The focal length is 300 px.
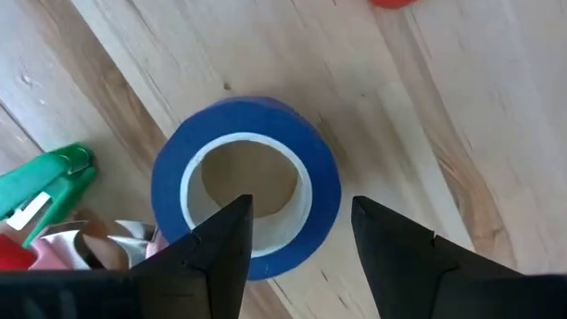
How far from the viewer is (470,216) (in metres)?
0.129

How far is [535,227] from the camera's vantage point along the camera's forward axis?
0.131 m

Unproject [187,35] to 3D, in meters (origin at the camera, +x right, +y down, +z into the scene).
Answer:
(-0.034, -0.044, 0.107)

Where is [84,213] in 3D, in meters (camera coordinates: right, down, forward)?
(-0.082, 0.022, 0.122)

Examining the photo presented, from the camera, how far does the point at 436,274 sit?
58mm

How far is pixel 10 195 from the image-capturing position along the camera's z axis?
0.101 m

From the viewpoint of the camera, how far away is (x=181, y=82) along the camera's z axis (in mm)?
111

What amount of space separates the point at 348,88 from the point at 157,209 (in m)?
0.080

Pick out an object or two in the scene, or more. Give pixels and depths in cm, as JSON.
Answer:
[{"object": "dark blue tape roll", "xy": [321, 187], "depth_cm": 9.7}]

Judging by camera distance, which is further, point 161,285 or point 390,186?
point 390,186

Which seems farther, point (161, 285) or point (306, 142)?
point (306, 142)

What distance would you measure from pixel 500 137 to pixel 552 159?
0.025 meters

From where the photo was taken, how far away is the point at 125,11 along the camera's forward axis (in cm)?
10.4

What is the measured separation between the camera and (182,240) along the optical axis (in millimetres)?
71

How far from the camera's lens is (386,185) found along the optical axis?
124 millimetres

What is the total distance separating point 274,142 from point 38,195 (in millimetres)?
86

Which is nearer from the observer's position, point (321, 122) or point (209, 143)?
point (209, 143)

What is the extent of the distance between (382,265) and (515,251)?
9.4cm
